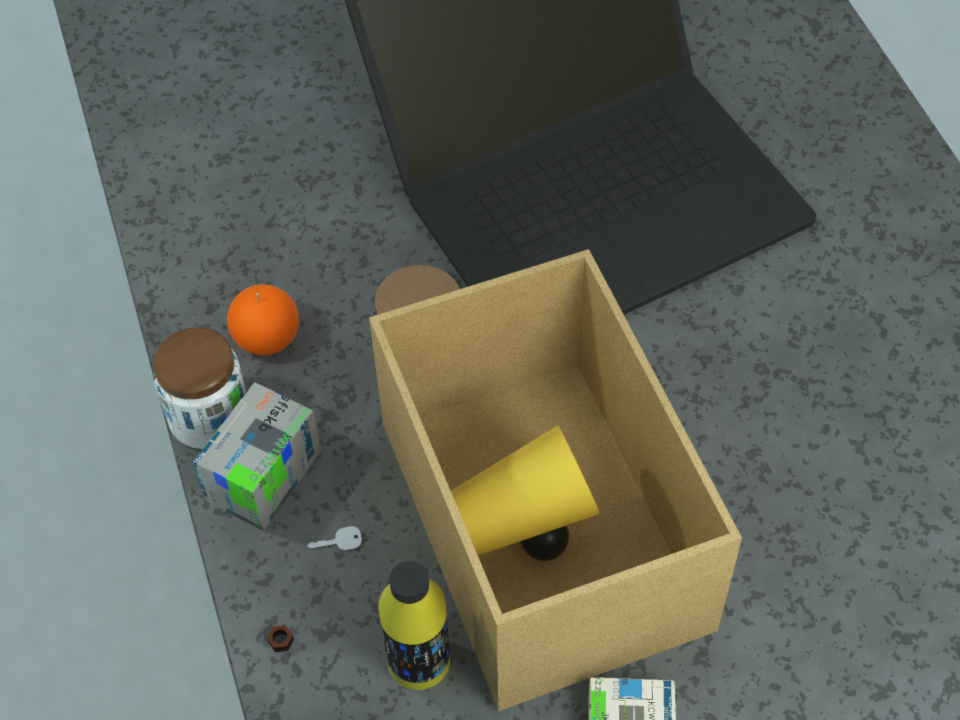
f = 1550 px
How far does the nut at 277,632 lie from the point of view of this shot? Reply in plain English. In camera coordinates, the nut at 277,632 has a depth of 1.32 meters.
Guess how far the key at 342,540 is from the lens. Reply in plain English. Along the camera's viewing axis, the key at 342,540 is 1.37 meters out.
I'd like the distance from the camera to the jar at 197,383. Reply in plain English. Looking through the camera, the jar at 197,383 is about 1.36 meters away.
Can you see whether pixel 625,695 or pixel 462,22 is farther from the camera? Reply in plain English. Of pixel 625,695 and pixel 462,22, the one farther from the camera is pixel 462,22.
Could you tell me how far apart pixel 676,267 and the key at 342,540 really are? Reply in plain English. Pixel 676,267 and the key at 342,540 are 0.43 meters apart.
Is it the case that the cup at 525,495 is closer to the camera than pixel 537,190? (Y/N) Y
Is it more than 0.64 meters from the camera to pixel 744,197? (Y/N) Y
